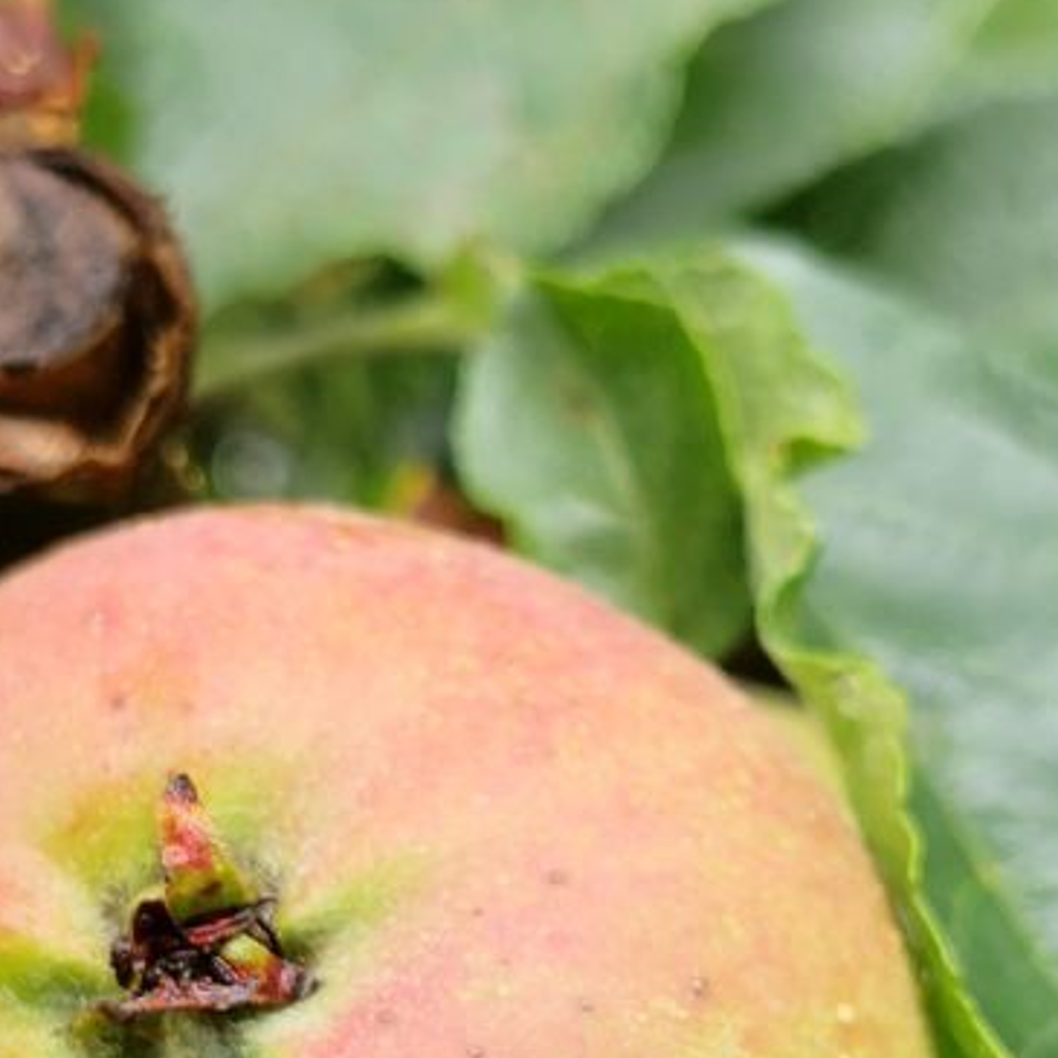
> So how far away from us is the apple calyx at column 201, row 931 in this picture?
215 millimeters.
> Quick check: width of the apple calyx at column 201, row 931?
11 millimeters.
